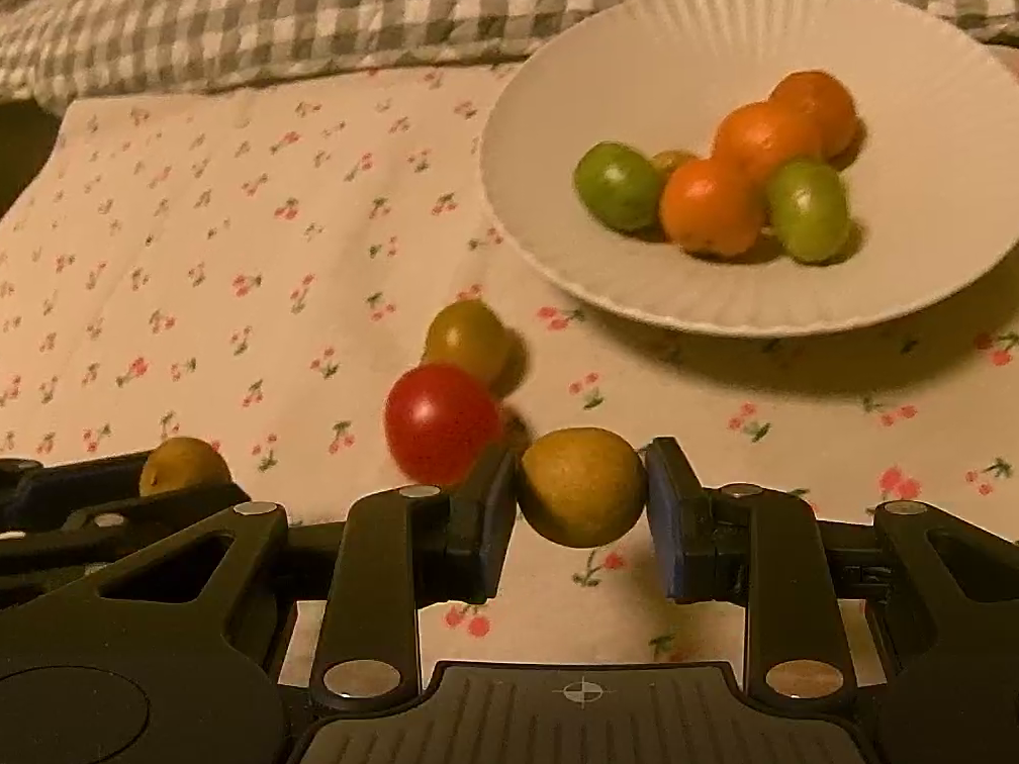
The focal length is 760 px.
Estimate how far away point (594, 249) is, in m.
0.251
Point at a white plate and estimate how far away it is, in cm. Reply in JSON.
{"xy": [946, 178], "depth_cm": 25.4}
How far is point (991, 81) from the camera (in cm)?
26.4
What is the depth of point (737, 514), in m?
0.097
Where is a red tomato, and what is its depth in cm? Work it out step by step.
Pixel: (441, 419)
Edges: (397, 464), (475, 380)
Apparent span = sqrt((475 - 397)**2 + (464 - 380)**2) = 115 px
Real span ~ 3.5 cm
Depth = focal length * real span / apparent span = 760 * 3.5 / 115 = 23.1 cm
